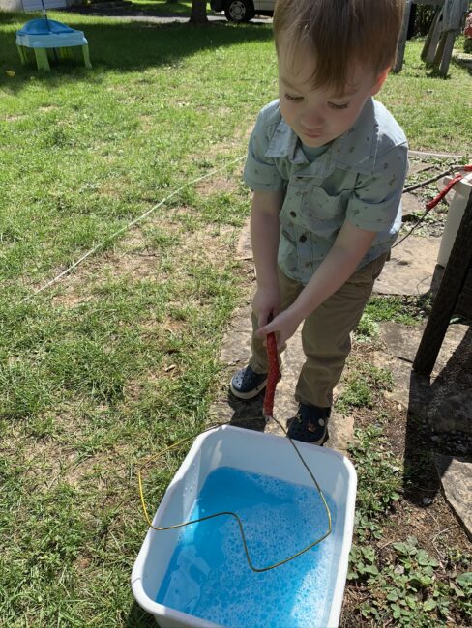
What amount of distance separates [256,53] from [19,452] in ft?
24.2

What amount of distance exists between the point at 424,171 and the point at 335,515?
8.99ft

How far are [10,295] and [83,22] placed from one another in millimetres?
9988

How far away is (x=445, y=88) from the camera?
5816 millimetres

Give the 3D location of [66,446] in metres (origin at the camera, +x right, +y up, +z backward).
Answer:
(-0.54, -0.42, -1.60)

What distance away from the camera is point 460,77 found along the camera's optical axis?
264 inches

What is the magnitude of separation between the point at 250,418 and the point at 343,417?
1.04 ft

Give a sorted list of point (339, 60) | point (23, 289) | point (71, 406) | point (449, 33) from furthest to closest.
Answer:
point (449, 33) > point (23, 289) > point (71, 406) > point (339, 60)

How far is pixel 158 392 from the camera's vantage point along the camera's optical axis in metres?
1.78

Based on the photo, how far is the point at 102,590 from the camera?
125cm

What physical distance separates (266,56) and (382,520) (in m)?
7.22

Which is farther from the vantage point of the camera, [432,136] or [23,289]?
[432,136]

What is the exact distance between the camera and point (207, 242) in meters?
2.64

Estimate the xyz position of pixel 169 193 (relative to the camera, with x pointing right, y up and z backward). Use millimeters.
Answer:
(-401, 729, -3078)

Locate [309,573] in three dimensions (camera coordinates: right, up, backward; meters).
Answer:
(0.18, -0.64, -1.24)

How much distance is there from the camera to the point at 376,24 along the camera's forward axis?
90 centimetres

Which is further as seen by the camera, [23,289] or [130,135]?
[130,135]

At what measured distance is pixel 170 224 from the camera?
2.79m

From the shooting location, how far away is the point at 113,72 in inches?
233

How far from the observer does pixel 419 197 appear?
9.95ft

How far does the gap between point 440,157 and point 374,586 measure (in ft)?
10.5

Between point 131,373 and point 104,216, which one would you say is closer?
point 131,373

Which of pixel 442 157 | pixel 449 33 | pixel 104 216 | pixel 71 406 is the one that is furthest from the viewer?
pixel 449 33
